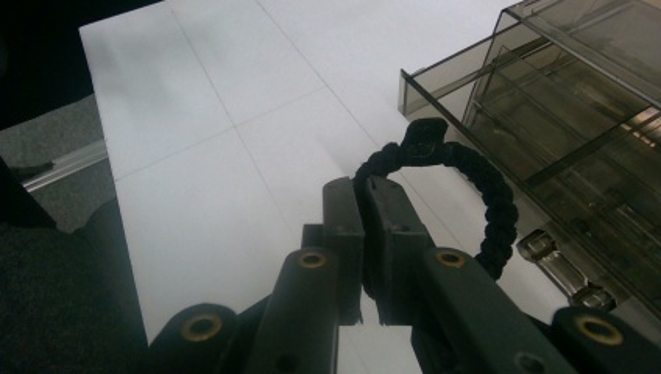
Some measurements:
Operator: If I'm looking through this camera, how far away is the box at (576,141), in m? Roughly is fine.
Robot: 0.18 m
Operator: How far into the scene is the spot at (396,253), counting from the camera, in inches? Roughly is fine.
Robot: 3 in
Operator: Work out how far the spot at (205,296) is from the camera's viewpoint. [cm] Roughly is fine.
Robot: 22 cm
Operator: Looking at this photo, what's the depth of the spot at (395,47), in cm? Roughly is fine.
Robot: 33 cm
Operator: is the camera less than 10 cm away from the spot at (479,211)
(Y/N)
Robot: N
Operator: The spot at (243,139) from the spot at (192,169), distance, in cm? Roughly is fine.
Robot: 5 cm
